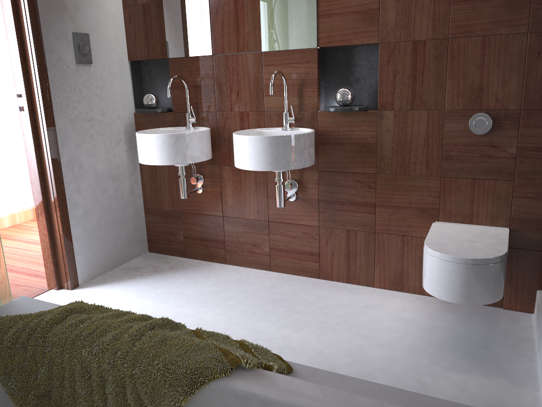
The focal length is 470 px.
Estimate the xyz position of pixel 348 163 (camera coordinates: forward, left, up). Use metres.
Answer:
(2.47, -0.40, 0.21)

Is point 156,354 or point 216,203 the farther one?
point 216,203

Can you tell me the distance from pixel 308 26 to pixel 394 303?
4.83 ft

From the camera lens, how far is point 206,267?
116 inches

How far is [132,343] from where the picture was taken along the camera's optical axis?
113cm

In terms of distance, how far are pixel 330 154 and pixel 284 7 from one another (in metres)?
0.79

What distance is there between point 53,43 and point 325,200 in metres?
1.65

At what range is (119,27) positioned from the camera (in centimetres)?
286

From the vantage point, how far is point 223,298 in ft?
8.26

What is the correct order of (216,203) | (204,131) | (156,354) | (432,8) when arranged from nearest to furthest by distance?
(156,354), (432,8), (204,131), (216,203)

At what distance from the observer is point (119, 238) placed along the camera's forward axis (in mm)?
2999

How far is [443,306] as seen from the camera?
2334mm

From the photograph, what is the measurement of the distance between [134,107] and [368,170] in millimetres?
1570

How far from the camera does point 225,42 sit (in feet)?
8.58

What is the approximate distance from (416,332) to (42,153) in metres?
2.09

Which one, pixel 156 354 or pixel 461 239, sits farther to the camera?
pixel 461 239

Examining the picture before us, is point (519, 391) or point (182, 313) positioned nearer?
point (519, 391)

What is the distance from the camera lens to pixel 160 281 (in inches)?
109

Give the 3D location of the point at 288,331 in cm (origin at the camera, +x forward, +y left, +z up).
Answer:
(215, -8, -59)

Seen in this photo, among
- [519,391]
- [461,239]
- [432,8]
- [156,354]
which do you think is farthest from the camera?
[432,8]

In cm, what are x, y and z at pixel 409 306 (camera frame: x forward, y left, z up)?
(235, -70, -51)

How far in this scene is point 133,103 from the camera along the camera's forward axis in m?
3.01

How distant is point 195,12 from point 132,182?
1.13 meters
